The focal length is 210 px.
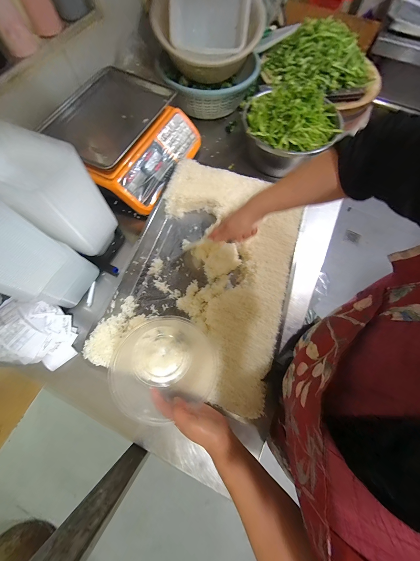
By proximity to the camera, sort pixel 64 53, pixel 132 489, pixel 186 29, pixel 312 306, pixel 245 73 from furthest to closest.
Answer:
pixel 132 489 → pixel 312 306 → pixel 245 73 → pixel 186 29 → pixel 64 53

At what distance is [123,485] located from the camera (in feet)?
1.039

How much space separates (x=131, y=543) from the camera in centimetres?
119.3

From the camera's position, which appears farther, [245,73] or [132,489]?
[132,489]

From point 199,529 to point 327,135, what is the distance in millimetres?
2195

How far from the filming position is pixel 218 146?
724mm

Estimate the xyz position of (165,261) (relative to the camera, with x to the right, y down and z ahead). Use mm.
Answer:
(-119, -50, 563)

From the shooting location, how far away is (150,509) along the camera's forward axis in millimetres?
1308

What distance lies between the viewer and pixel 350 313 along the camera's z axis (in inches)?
9.22

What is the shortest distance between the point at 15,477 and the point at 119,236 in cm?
144.2

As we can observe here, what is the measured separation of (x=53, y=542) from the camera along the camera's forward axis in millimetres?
203

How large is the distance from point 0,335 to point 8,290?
5.17 inches

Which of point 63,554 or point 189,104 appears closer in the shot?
point 63,554

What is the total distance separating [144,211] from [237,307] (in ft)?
1.188

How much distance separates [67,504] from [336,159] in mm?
1691

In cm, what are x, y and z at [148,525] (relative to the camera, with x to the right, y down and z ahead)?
(-37.0, 147.1, 127.7)

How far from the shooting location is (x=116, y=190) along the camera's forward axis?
21.63 inches

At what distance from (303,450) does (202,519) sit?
1862 millimetres

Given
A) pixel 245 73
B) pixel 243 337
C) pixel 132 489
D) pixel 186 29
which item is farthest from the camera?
pixel 132 489

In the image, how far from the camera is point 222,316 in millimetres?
464

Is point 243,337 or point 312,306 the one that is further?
point 312,306

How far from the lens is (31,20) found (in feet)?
1.589

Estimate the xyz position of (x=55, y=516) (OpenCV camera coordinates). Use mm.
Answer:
(-734, 1120, 1010)
